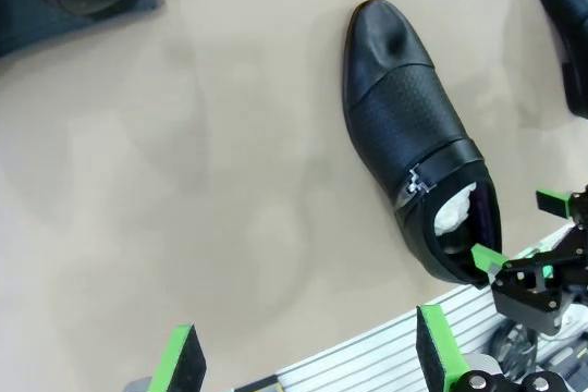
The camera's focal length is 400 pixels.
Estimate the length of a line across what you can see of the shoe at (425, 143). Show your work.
Physical size ≈ 9.0 cm
Edges: (371, 172), (462, 124)
Size in the image = √((462 - 371)² + (172 - 124)²) = 103 px
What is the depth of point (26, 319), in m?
0.34
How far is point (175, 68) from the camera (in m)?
0.31
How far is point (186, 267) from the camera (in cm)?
36.4
